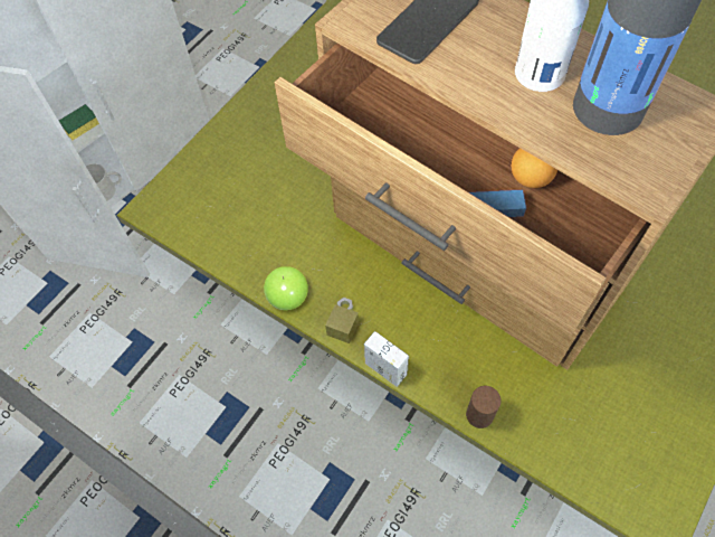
1. Camera-to-box near <385, 359> range?
A: 2315 millimeters B: 1139 millimeters
B
2. depth of the cube near <342, 323>
A: 1221 millimeters B: 600 millimeters C: 295 millimeters
A
3. What distance separates the cylinder near <483, 406> from the camera?
A: 1104 millimeters B: 525 millimeters
A
4. distance camera pixel <223, 356>
A: 8830 millimeters B: 2113 millimeters C: 4320 millimeters
B
5. In this picture, how far from the camera is pixel <392, 86>?
A: 1662 millimeters B: 1112 millimeters C: 744 millimeters
B
6. farther from camera: pixel <353, 319> or pixel <467, 180>?
A: pixel <467, 180> B: pixel <353, 319>
B
7. Does pixel <312, 368> lie farther from the camera than pixel <339, 187>?
A: Yes B: No
A
8. Can you tell how far pixel <641, 222> is from the camera?
A: 445 millimeters B: 233 millimeters C: 851 millimeters
C
